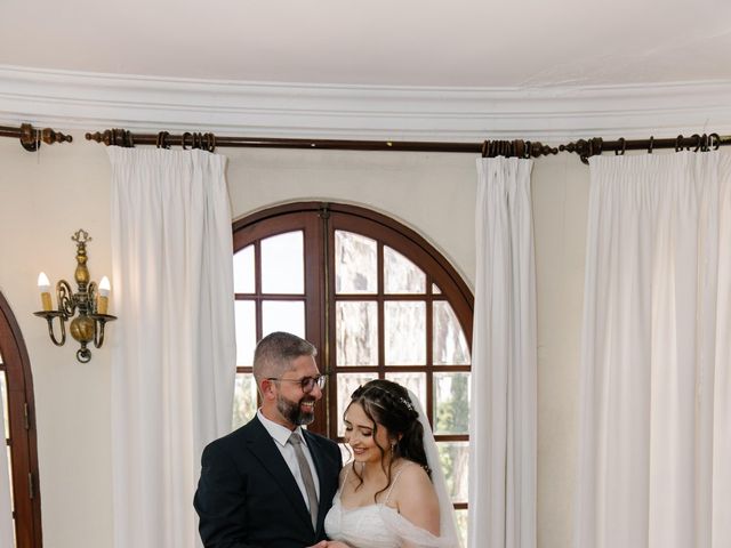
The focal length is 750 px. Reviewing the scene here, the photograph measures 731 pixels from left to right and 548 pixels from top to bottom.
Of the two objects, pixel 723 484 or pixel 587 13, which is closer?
pixel 587 13

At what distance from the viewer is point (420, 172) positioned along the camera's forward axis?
12.7 feet

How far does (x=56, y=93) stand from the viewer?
3.49 meters

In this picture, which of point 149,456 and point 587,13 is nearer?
point 587,13

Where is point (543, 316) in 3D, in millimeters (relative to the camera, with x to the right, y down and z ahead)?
(921, 222, 3895)

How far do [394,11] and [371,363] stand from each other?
183 cm

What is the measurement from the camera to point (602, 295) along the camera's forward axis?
3701 millimetres

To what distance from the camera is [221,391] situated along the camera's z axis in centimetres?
359

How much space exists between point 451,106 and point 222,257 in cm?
136

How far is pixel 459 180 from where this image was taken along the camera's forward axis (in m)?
3.89

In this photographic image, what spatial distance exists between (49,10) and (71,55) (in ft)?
1.52

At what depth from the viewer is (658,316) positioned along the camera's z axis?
367cm

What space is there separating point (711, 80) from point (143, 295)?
2859 mm

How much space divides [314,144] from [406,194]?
0.54 meters

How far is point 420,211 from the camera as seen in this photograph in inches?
153

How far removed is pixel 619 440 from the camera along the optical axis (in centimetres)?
365

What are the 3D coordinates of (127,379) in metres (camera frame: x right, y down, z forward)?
(-1.12, 0.50, 3.54)

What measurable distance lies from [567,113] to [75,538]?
3.19m

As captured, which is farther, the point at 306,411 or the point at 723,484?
the point at 723,484

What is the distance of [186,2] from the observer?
2705 millimetres

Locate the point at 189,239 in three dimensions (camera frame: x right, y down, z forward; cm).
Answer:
(-85, -17, 361)
